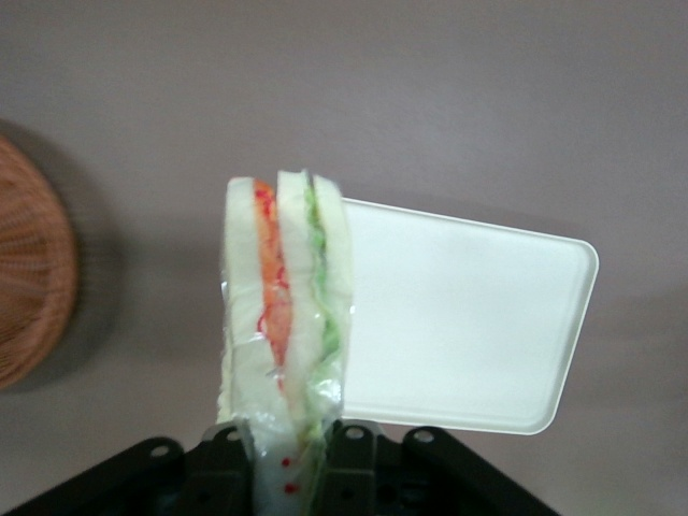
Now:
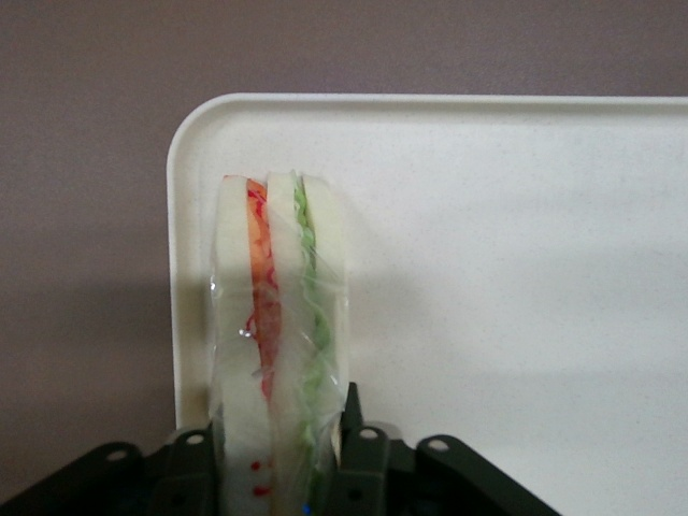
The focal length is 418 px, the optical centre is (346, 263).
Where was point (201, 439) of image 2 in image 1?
on the gripper
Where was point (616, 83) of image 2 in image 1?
[472, 212]
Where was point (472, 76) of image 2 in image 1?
[421, 201]
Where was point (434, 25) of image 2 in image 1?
[410, 179]
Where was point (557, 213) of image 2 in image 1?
[444, 258]
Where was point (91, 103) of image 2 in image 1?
hidden
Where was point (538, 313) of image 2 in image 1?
[431, 295]
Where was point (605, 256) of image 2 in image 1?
[459, 276]
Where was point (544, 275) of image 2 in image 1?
[435, 281]
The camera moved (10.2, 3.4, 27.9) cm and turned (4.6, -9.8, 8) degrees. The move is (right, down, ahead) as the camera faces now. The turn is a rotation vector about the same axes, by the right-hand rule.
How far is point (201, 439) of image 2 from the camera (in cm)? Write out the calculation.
Same point in image 1: it moves with the camera, so can't triangulate
Depth ≈ 11.3 cm
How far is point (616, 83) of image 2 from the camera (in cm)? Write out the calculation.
Same point in image 1: (472, 212)
Lens distortion: small
Without the rotation = (472, 212) rotated by (-4.6, 9.8, -8) degrees = (547, 220)
Shift in y = 220 - 83 = 137 px
Pixels from centre = 220 - 263 = -43 px
Depth = (focal length · move down - pixels from centre · move ahead) / shift = (418 · 3.4 - (-43) · 27.9) / 137 = (1421.2 - (-1199.7)) / 137 = 2620.9 / 137 = 19.1 cm
